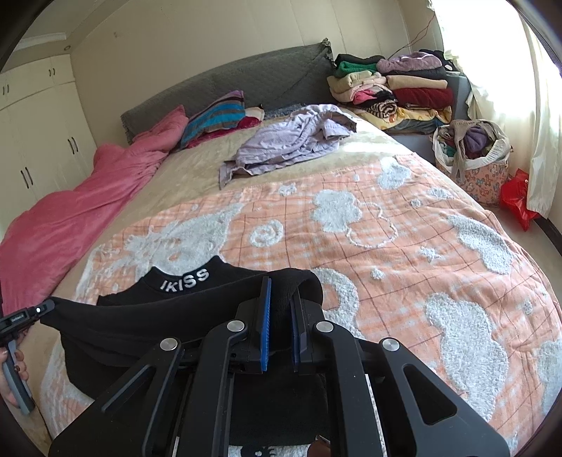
| camera-to-black garment at pixel x=197, y=302 distance (m) | 0.138 |
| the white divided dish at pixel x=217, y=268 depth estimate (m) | white divided dish not found |
| which farther the spot at pixel x=136, y=88 vs the spot at pixel x=443, y=151 | spot at pixel x=136, y=88 |
| nearer to lens (the spot at pixel x=105, y=208 / the spot at pixel x=309, y=352) | spot at pixel x=309, y=352 |
